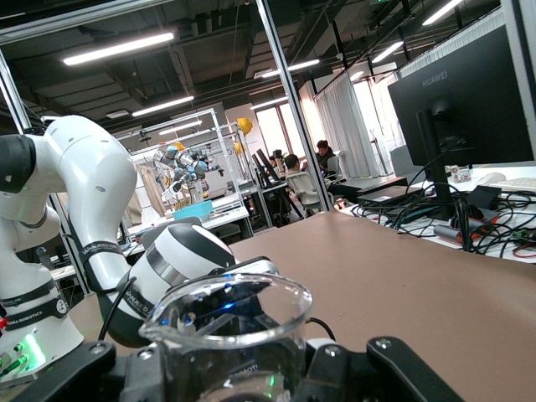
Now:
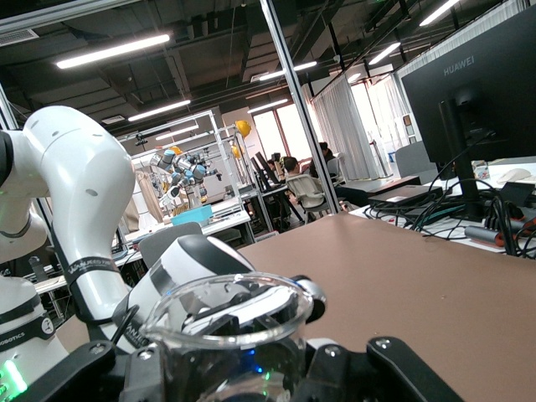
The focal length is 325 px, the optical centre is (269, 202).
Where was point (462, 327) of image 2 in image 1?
[411, 309]
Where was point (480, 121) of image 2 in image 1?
[453, 130]
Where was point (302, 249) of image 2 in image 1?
[292, 243]
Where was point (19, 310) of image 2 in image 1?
[37, 292]
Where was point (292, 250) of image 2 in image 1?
[283, 245]
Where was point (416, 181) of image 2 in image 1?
[403, 182]
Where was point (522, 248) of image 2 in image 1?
[475, 245]
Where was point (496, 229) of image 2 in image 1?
[458, 228]
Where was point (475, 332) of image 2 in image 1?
[419, 314]
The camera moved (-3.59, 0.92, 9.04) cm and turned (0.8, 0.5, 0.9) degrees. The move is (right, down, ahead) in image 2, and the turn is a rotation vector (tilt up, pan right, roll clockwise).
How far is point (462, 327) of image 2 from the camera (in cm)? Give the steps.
In image 1: (411, 309)
Lens distortion: small
With the camera's turn undone = (411, 309) rotated by (-0.8, -0.5, -0.9) degrees = (410, 311)
Parallax in x = 410 − 462 = -52 px
Pixels from centre = 410 − 269 = 141 px
Depth = (focal length × move right − pixels from centre × move ahead) / parallax = (325 × (-3.59) − 141 × 9.04) / (-52) = (-1166.75 − 1274.64) / (-52) = -2441.39 / (-52) = 46.9 cm
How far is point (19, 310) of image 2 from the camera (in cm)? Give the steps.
In image 1: (37, 292)
Lens distortion: small
With the camera's turn undone = (37, 292) rotated by (-0.8, -0.5, -0.9) degrees = (33, 301)
Parallax in x = 33 − 19 = 14 px
Pixels from centre = 33 − 269 = -236 px
Depth = (focal length × move right − pixels from centre × move ahead) / parallax = (325 × (-3.59) − (-236) × 9.04) / 14 = (-1166.75 − (-2133.44)) / 14 = 966.69 / 14 = 69.0 cm
